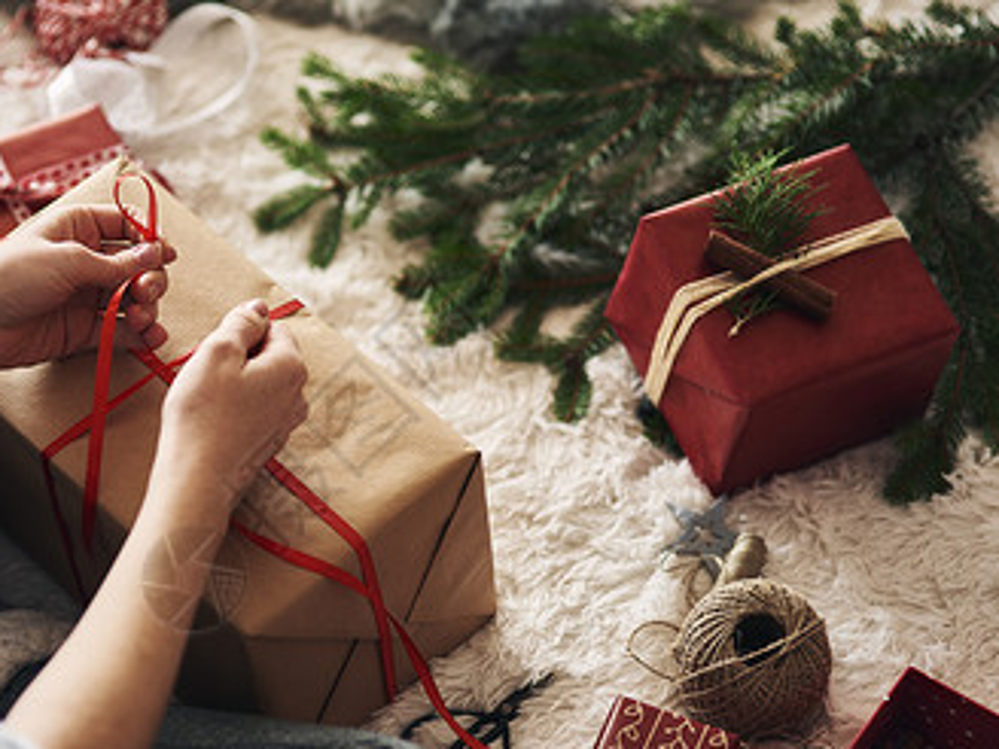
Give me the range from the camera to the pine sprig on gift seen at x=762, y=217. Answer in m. 1.271 m
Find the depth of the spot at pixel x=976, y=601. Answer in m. 1.273 m
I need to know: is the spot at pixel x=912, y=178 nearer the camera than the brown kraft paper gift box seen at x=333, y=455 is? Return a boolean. False
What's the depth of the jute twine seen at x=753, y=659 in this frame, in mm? 1209 mm
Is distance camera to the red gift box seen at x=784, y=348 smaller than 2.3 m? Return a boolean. True
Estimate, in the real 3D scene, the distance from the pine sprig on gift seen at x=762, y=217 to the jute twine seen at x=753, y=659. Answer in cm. 26.9 cm
